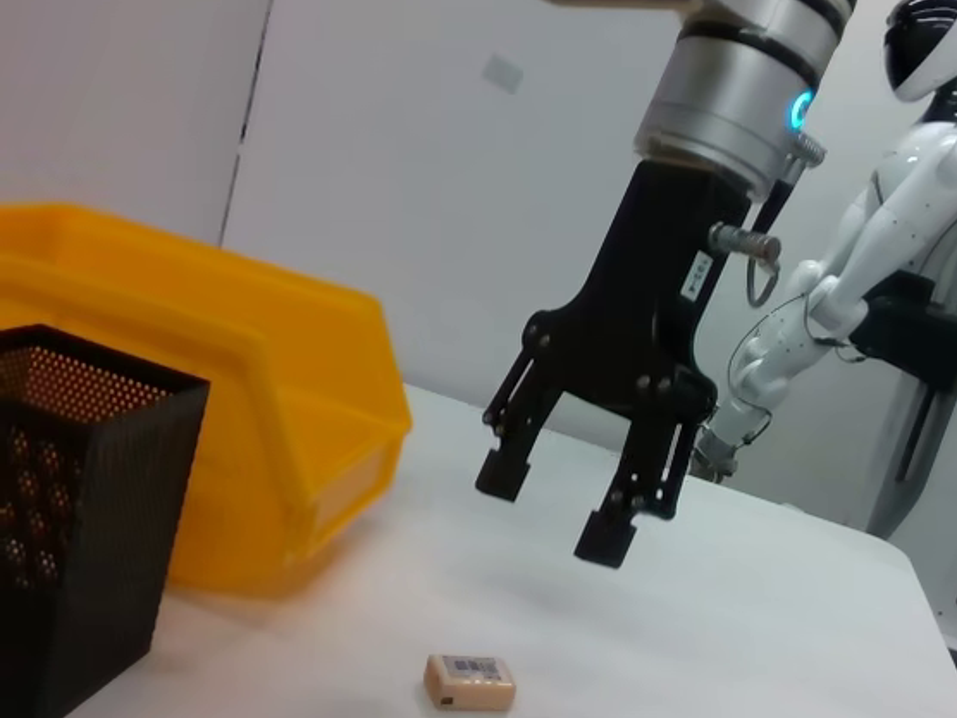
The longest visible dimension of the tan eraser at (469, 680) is 37 mm.
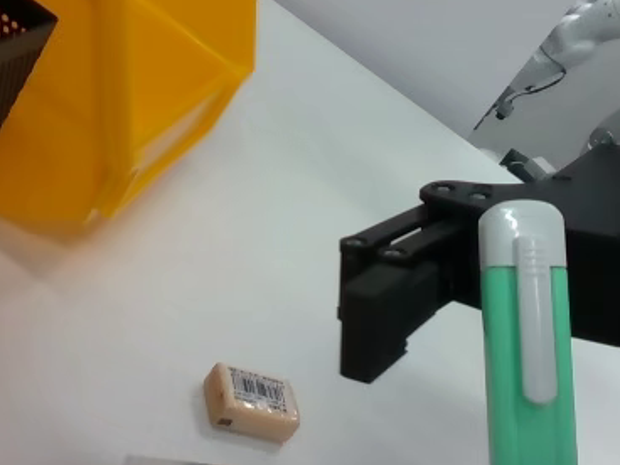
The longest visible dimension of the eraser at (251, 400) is 36 mm.
